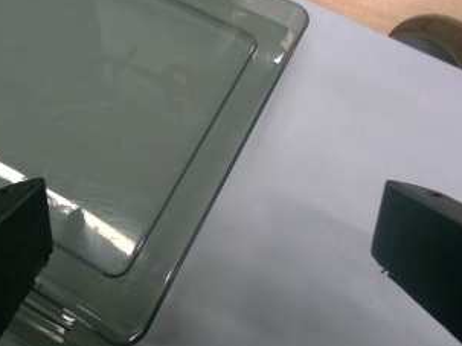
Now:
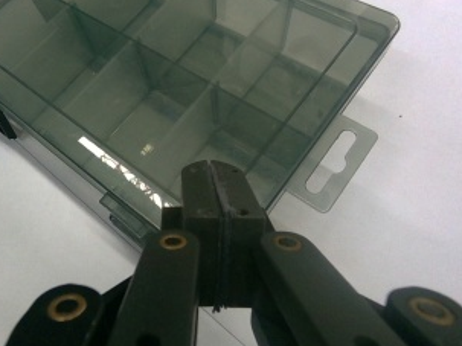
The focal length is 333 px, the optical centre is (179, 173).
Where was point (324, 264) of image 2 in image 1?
on the gripper
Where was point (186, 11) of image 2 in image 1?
out of view
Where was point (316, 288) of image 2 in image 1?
on the gripper
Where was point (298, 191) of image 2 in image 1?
moved
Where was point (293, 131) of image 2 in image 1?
moved
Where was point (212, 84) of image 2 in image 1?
moved
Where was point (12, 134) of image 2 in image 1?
out of view
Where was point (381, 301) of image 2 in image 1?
out of view
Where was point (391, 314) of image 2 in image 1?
on the gripper
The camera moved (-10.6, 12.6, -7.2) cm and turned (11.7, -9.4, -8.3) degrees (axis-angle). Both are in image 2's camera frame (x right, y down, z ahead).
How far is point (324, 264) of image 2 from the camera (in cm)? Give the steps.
In image 1: it moves with the camera, so can't triangulate
Depth ≈ 6.4 cm
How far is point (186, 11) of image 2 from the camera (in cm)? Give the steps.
In image 1: out of view, so can't triangulate
Depth ≈ 18.2 cm
